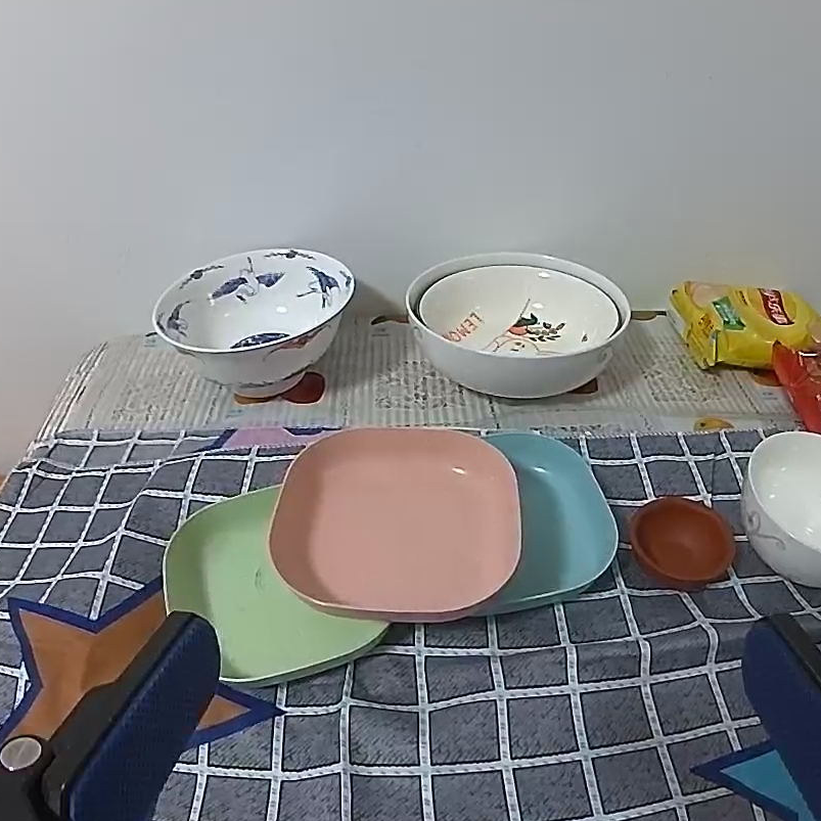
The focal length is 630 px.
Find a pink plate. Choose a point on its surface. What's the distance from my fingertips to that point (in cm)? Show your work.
Where the fingertips would meet: at (481, 603), depth ≈ 13.1 cm
Pink plate: at (388, 523), depth ≈ 38.2 cm
Forward = object depth - fingertip depth = 38.2 - 13.1 = 25.1 cm
Right of the fingertips ≈ -5.8 cm
Down from the fingertips ≈ 1.7 cm
Straight-line distance = sqrt(forward^2 + right^2 + down^2) = sqrt(25.1^2 + (-5.8)^2 + 1.7^2) = 25.8 cm
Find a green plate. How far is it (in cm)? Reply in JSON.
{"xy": [217, 569], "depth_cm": 37.9}
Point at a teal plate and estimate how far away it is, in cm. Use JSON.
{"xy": [569, 529], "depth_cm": 42.0}
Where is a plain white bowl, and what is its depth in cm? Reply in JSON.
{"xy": [819, 510], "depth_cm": 41.8}
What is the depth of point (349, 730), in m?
0.300
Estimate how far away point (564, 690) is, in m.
0.326
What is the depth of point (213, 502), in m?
0.409
